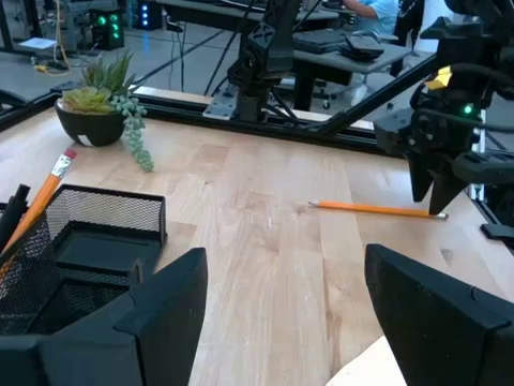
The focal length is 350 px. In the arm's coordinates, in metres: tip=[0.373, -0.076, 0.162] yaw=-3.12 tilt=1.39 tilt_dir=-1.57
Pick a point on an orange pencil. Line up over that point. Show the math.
Orange pencil: at (32, 216)
Going straight down, the gripper lands: below the picture
Error right in the picture ≈ -0.139 m
Error up in the picture ≈ 0.095 m
Picture right, in the arm's axes = (cos(yaw), sin(yaw)) = (cos(-3.12), sin(-3.12)) = (-1.000, -0.022)
Picture up, in the arm's axes = (-sin(yaw), cos(yaw)) = (0.022, -1.000)
Move = error right × picture right + error up × picture up = -0.139 × (-1.000, -0.022) + 0.095 × (0.022, -1.000) = (0.141, -0.092) m
Target = tip + move = (0.373, -0.076) + (0.141, -0.092) = (0.514, -0.168) m
Length of the move = √(0.141² + (-0.092)²) = 0.168 m
Lined up to begin with (within 0.02 m)? 0.168 ≥ 0.02, so no
